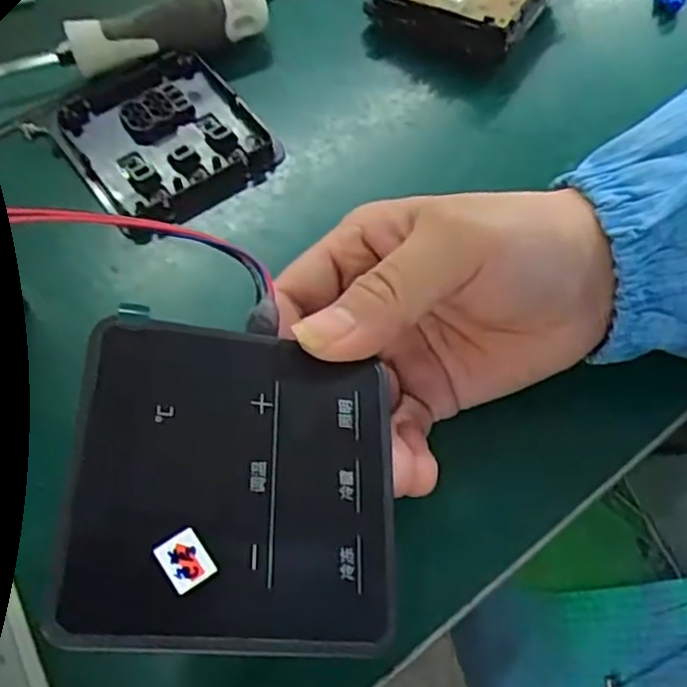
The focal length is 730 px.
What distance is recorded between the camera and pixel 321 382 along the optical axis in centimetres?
20.4

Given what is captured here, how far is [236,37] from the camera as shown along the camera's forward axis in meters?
0.370

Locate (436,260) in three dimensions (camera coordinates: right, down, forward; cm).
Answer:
(2.7, -2.4, 20.9)

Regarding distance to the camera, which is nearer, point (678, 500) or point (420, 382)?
point (420, 382)

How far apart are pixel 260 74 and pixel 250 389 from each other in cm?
24.9

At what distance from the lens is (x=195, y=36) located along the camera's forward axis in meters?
0.361

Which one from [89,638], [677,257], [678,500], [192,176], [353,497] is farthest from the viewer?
[678,500]

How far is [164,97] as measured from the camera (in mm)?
348

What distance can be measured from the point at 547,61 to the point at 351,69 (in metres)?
0.101

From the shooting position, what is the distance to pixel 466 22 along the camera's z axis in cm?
35.1

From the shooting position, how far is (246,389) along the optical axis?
7.72 inches

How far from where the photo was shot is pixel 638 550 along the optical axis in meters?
0.373

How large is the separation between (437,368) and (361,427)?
2.24 inches

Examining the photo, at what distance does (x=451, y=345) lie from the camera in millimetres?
251

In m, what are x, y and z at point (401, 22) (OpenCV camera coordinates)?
(0.029, -0.161, 0.366)

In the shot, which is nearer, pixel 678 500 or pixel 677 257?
pixel 677 257

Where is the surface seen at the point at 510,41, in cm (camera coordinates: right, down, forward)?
(8.1, -14.6, 35.1)

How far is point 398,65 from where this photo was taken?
374mm

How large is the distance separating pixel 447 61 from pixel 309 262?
179mm

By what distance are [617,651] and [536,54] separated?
0.979 ft

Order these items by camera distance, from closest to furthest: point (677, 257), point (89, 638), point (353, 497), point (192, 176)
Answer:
1. point (89, 638)
2. point (353, 497)
3. point (677, 257)
4. point (192, 176)

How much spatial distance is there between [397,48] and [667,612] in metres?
0.305

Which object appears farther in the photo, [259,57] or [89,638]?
[259,57]
